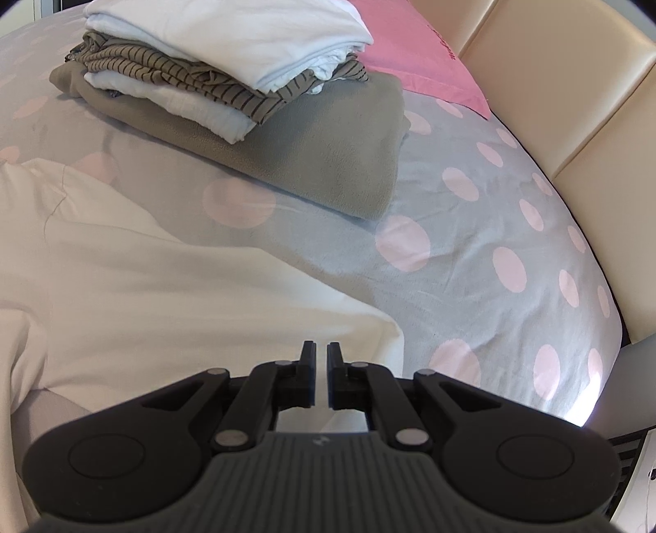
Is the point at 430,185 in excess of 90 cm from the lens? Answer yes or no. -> No
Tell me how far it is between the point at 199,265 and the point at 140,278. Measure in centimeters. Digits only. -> 5
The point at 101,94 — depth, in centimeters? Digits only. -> 27
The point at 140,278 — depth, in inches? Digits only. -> 9
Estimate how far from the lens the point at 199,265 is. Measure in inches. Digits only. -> 10
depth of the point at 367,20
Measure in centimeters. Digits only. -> 53
